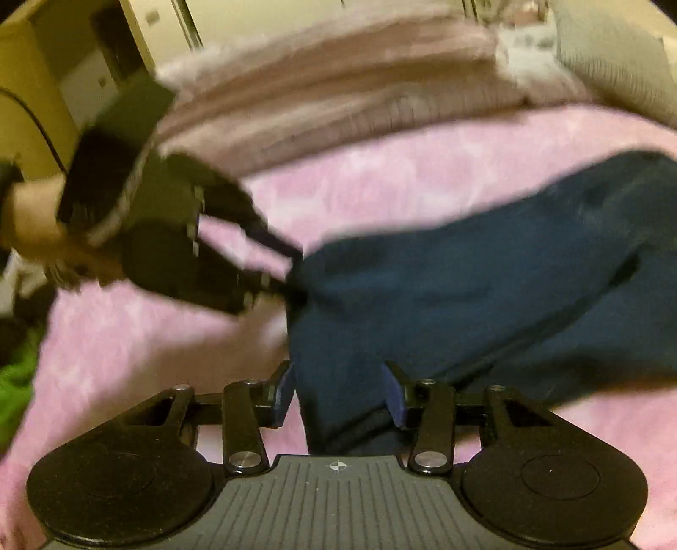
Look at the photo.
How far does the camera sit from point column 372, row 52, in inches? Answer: Roughly 15.4 in.
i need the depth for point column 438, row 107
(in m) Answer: 0.456 m from the camera.
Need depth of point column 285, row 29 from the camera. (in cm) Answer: Around 36.7 cm.
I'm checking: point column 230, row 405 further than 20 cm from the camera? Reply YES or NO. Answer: NO
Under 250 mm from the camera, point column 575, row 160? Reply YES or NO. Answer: NO
